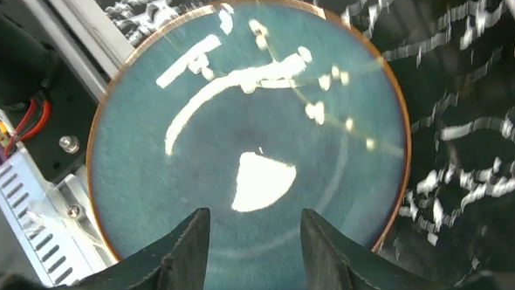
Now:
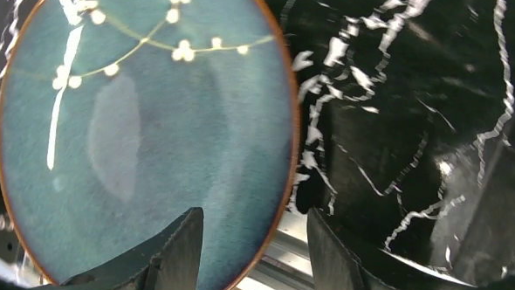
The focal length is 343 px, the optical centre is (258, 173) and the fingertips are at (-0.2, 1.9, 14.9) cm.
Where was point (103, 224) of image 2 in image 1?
[165, 199]
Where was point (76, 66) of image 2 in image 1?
[215, 63]
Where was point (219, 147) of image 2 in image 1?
[306, 199]
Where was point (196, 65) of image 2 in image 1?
[322, 128]
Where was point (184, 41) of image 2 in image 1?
[321, 104]
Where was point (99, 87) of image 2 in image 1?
[225, 90]
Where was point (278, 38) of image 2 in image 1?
[407, 156]
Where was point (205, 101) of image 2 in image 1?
[313, 159]
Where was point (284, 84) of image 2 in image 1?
[393, 190]
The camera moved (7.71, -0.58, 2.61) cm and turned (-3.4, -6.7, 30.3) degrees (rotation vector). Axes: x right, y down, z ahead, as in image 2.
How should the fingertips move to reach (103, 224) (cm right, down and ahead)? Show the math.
In image 1: (165, 199)
Lens distortion: small
With the camera's turn undone = (165, 199) rotated by (3.4, 6.7, -30.3) degrees = (225, 211)
Shift in x = 225 - 103 = 122 px
Pixels from centre = 225 - 258 = -33 px
Depth = (focal length · move right - pixels from centre · move ahead) / shift = (343 · 7.71 - (-33) · 2.61) / 122 = (2644.53 - (-86.13)) / 122 = 2730.66 / 122 = 22.4 cm
Right of the camera = (x - centre x) · depth / focal length = (103 - 258) · 22.4 / 343 = -10.1 cm
Down from the camera = (y - centre y) · depth / focal length = (224 - 173) · 22.4 / 343 = 3.3 cm
From the fingertips = (right, down, depth) - fingertips = (-10.1, 3.3, 22.4) - (-0.2, 1.9, 14.9) = (-9.9, 1.4, 7.5) cm
Would closing now pinch that exact spot? no
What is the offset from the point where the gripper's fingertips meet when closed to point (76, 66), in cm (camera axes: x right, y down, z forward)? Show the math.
In image 1: (215, 63)
Lens distortion: small
With the camera's turn undone = (215, 63) rotated by (3.4, 6.7, -30.3) degrees = (198, 70)
Shift in x = 198 - 76 = 122 px
Pixels from centre = 198 - 258 = -60 px
Depth = (focal length · move right - pixels from centre · move ahead) / shift = (343 · 7.71 - (-60) · 2.61) / 122 = (2644.53 - (-156.6)) / 122 = 2801.13 / 122 = 23.0 cm
Right of the camera ≈ -12.4 cm
Down from the camera ≈ -7.2 cm
From the fingertips = (right, down, depth) - fingertips = (-12.4, -7.2, 23.0) - (-0.2, 1.9, 14.9) = (-12.2, -9.1, 8.1) cm
Would closing now pinch that exact spot? no
